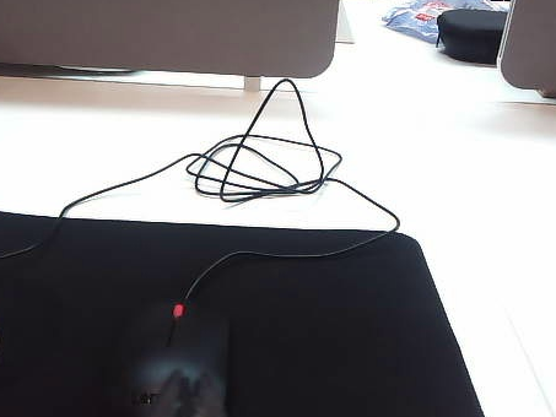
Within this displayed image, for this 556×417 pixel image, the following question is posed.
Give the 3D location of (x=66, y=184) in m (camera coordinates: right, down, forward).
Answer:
(-0.186, -0.021, 0.482)

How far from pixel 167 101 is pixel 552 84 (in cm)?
47.7

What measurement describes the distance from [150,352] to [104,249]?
0.464ft

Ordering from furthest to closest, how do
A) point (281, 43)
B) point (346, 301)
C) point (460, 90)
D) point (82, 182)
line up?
point (460, 90)
point (281, 43)
point (82, 182)
point (346, 301)

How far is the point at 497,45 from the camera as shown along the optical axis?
2.806 ft

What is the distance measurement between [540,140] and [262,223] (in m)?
0.35

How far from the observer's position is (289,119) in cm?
64.3

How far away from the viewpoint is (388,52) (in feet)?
3.02

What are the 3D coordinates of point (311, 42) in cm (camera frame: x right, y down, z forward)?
(4.1, -20.7, 68.8)

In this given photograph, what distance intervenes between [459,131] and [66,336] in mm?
476

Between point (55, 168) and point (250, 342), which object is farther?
point (55, 168)

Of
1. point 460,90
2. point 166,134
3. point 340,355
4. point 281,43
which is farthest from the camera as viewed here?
point 460,90

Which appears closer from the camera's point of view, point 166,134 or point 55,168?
point 55,168

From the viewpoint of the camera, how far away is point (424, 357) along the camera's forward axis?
12.74 inches

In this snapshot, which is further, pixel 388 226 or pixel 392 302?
pixel 388 226

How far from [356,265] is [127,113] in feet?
1.20

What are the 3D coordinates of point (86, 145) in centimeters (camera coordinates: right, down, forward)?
(-19.5, -6.4, 55.6)

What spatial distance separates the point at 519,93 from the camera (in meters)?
0.76

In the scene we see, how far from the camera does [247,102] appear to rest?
68.6 centimetres

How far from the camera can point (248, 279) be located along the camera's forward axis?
1.230ft

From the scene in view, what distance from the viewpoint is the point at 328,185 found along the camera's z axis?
19.89 inches

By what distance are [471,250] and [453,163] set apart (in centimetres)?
15.5

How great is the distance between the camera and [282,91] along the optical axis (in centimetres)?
73.0
